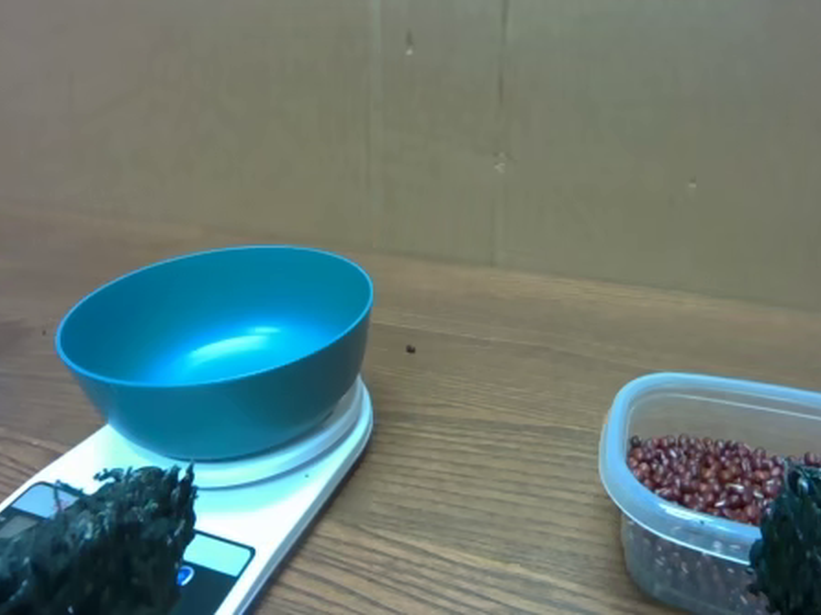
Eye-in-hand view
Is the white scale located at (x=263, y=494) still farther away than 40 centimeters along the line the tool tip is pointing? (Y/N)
N

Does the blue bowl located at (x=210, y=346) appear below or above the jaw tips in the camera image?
Above

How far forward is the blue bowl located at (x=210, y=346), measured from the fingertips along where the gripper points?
10.7 inches

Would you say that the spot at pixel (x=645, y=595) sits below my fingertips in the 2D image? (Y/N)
Y

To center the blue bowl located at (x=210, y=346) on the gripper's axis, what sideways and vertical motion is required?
7.3 inches to the left; 5.3 inches down

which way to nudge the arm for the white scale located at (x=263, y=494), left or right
Left

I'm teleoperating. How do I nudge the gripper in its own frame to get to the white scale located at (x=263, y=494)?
4.6 inches to the left; 6.3 inches down; 6.5 inches forward

